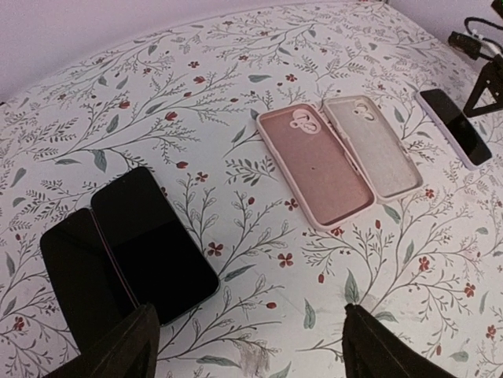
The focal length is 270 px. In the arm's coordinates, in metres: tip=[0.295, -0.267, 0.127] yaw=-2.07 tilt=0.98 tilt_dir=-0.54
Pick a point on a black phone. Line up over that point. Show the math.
Black phone: pixel (93, 295)
Spot straight below the gripper: (242, 325)
Error right in the picture: about -0.132 m
Error up in the picture: about 0.013 m
Picture right, in the arm's axes = (cos(yaw), sin(yaw)) = (cos(-2.07), sin(-2.07)) = (-0.479, -0.878)
Picture up, in the arm's axes = (-sin(yaw), cos(yaw)) = (0.878, -0.479)
Move = error right * picture right + error up * picture up = -0.132 * (-0.479, -0.878) + 0.013 * (0.878, -0.479) = (0.075, 0.110) m
Target = tip + move = (0.295, -0.267) + (0.075, 0.110) = (0.370, -0.157) m
Distance to move = sqrt(0.075^2 + 0.110^2) = 0.133 m
Already lined up (within 0.02 m)? 0.133 >= 0.02, so no
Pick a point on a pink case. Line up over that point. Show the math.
Pink case: pixel (332, 192)
Spot straight below the gripper: (242, 325)
Error right in the picture: about 0.088 m
Error up in the picture: about 0.122 m
Picture right, in the arm's axes = (cos(yaw), sin(yaw)) = (cos(-2.07), sin(-2.07)) = (-0.479, -0.878)
Picture up, in the arm's axes = (-sin(yaw), cos(yaw)) = (0.878, -0.479)
Move = error right * picture right + error up * picture up = 0.088 * (-0.479, -0.878) + 0.122 * (0.878, -0.479) = (0.065, -0.136) m
Target = tip + move = (0.295, -0.267) + (0.065, -0.136) = (0.360, -0.403) m
Distance to move = sqrt(0.065^2 + (-0.136)^2) = 0.151 m
Already lined up (within 0.02 m)? 0.151 >= 0.02, so no
